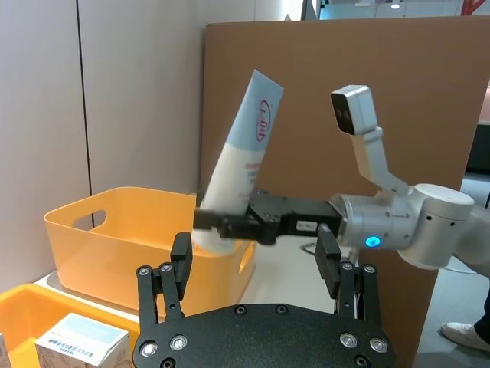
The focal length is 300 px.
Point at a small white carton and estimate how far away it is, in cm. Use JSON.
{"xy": [80, 341], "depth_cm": 23.6}
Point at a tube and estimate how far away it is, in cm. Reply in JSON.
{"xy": [232, 183], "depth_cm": 27.6}
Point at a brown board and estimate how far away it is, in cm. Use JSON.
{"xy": [424, 67], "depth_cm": 70.1}
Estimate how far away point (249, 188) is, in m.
0.289
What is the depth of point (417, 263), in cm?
33.5
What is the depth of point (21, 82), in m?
0.411
